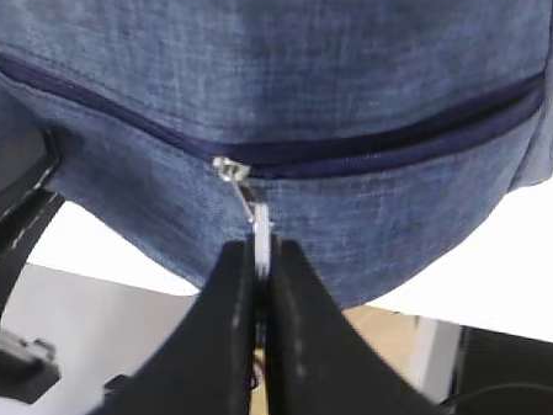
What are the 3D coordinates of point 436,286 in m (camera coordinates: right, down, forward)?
(0.093, 0.045, 0.361)

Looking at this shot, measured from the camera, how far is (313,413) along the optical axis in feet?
0.223

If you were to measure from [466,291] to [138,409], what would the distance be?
31.0 cm

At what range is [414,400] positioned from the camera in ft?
0.232

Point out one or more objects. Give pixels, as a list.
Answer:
- lunch bag (276, 30)

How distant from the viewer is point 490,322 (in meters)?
0.351

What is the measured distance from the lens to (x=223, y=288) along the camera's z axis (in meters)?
0.097

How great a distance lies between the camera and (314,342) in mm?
83

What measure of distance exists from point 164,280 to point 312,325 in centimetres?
42.9

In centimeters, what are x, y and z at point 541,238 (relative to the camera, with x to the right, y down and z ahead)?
(13.5, 1.5, 31.6)

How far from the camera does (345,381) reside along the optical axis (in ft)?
0.245

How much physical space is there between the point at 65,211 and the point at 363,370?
513 millimetres

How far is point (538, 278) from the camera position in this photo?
12.81 inches

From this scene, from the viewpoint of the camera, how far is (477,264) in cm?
34.1
